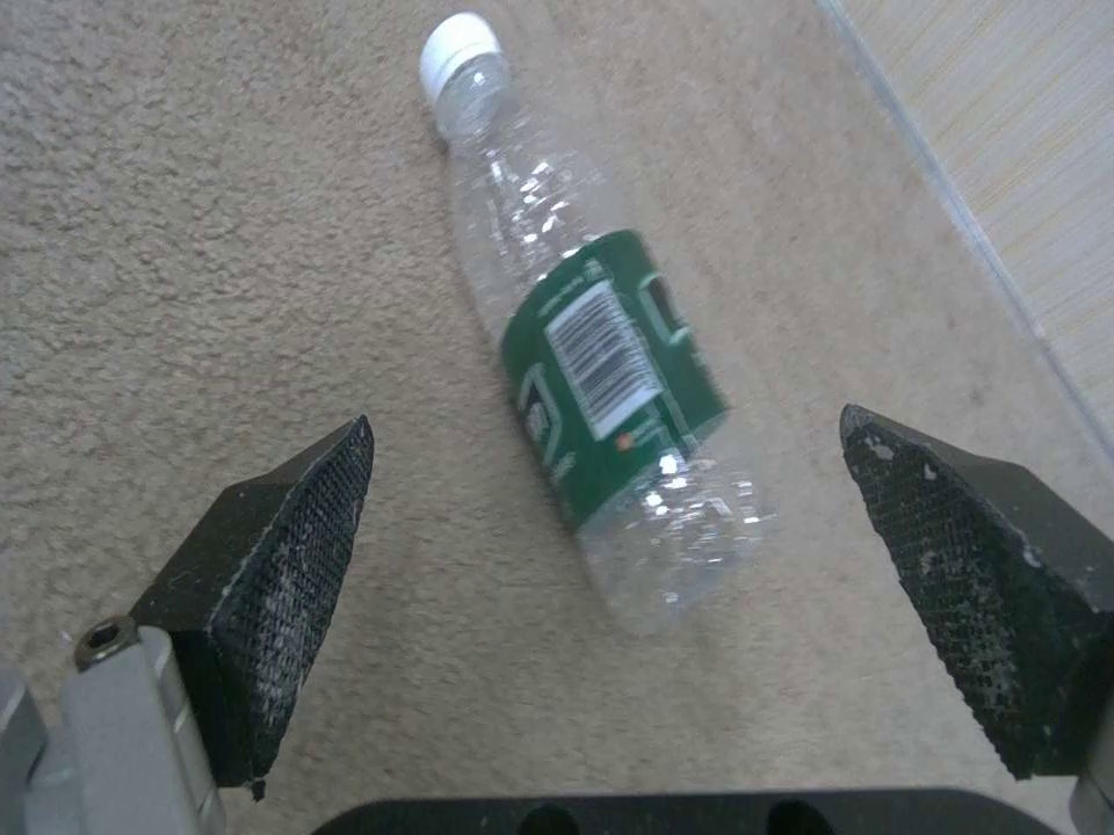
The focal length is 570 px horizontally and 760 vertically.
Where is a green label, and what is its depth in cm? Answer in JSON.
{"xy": [613, 392], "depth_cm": 16.7}
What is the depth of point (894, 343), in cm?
38.3
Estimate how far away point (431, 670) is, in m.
0.164
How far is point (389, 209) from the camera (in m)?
0.206
